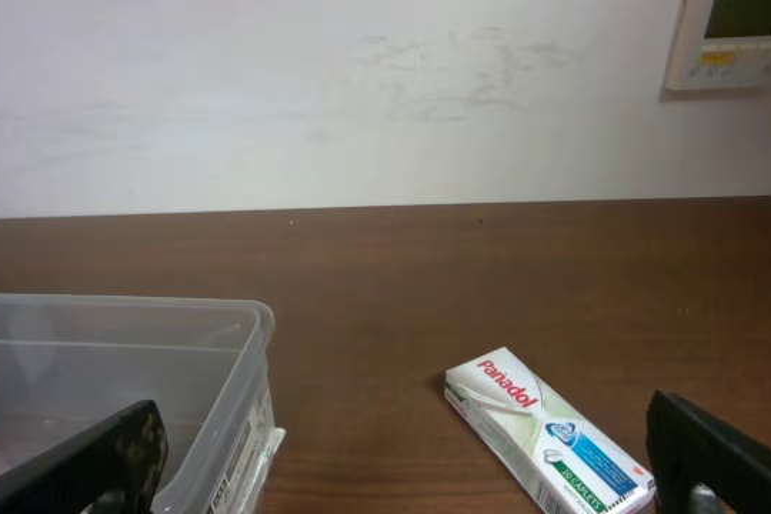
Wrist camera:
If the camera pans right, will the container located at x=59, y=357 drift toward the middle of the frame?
No.
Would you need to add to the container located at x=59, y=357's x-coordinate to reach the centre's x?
Yes.
